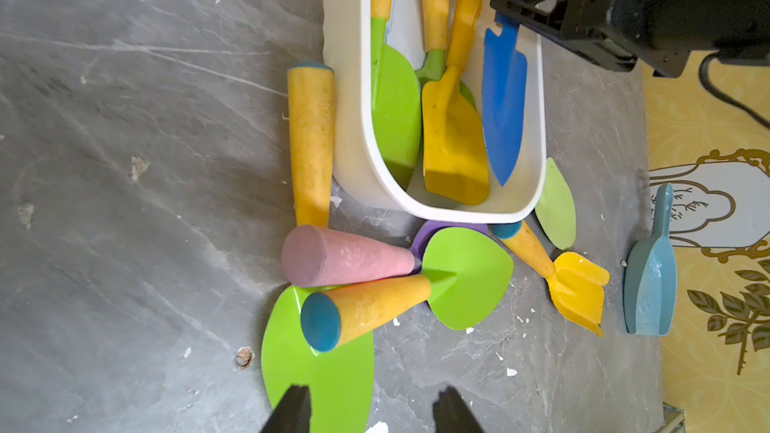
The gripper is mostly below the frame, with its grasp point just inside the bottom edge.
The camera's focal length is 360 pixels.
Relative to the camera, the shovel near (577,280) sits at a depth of 37.8 centimeters.
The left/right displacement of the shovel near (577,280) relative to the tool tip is 22.8 centimeters right.
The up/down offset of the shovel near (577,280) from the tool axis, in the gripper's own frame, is 14.8 centimeters down.
